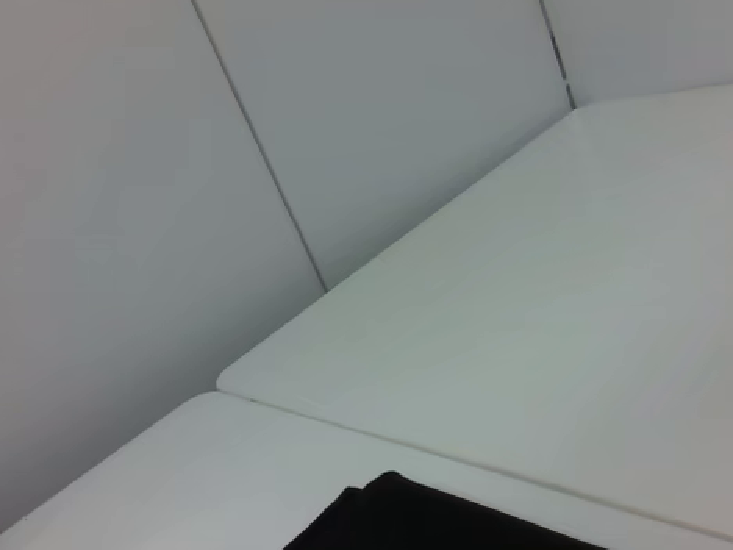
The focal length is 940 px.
Camera distance of point x=321, y=399 in cm? Just the number.
=> 73.5
how about point x=296, y=139, is it farther than 42 cm from the camera
=> yes
Which one's nearer, point x=682, y=160 or point x=519, y=402?
=> point x=519, y=402
distance from camera to point x=268, y=282 in cm? Just the number.
=> 94.2
